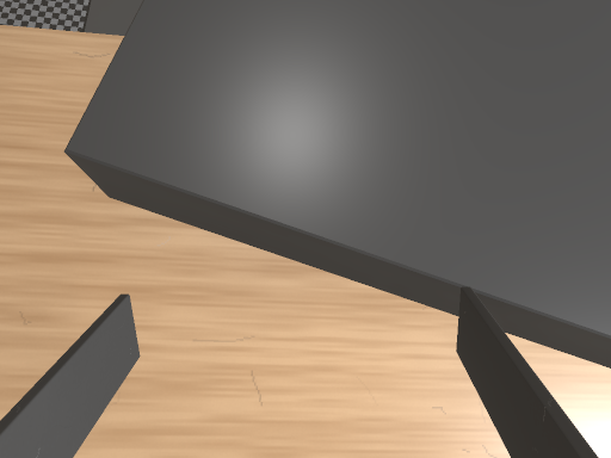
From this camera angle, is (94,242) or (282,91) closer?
(282,91)

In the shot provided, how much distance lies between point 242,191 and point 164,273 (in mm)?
60

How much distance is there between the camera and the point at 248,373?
0.567 ft

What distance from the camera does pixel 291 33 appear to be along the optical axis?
0.522 ft

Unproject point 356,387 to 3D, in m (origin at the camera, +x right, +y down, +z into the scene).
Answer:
(0.020, 0.062, 0.176)

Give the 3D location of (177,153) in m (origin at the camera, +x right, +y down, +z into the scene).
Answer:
(-0.041, -0.024, 0.143)

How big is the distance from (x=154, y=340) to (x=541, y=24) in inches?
7.53

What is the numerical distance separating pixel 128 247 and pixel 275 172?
0.246 feet

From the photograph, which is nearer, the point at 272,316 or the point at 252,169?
the point at 252,169

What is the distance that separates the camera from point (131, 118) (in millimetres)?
145

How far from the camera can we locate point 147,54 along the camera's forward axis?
0.151 m

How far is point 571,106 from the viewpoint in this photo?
6.45 inches

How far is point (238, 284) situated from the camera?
181mm

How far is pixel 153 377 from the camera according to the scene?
0.169m

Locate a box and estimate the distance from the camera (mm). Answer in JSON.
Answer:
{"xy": [381, 146], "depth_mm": 152}

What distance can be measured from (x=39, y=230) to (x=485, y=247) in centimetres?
16.7

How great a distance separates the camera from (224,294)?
0.180m

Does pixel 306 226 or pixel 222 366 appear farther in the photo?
pixel 222 366
